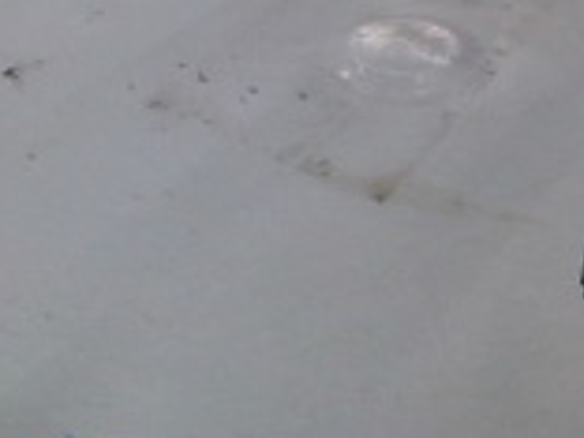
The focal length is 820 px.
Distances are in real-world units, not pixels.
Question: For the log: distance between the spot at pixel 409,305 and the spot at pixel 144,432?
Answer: 5.9 cm

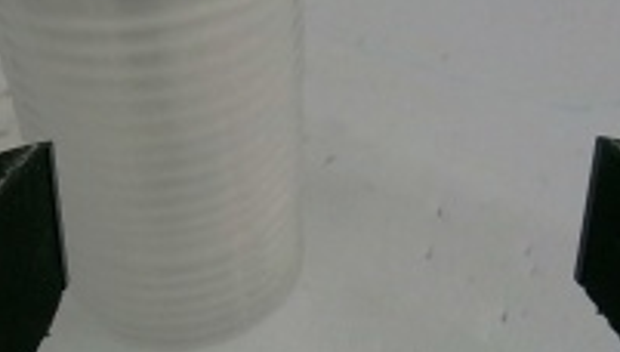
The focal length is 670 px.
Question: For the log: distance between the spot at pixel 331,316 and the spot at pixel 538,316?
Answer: 5.4 cm

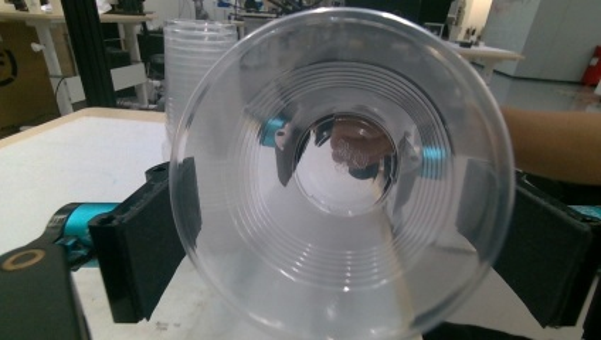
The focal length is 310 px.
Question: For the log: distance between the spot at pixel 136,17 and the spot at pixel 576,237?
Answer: 279.3 cm

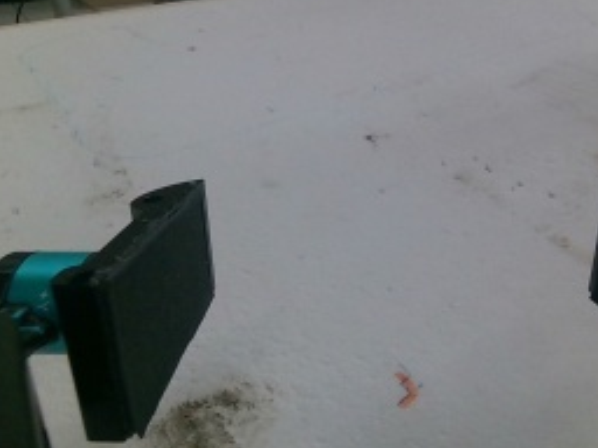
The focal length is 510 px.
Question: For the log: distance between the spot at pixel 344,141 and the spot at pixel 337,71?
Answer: 8.3 cm

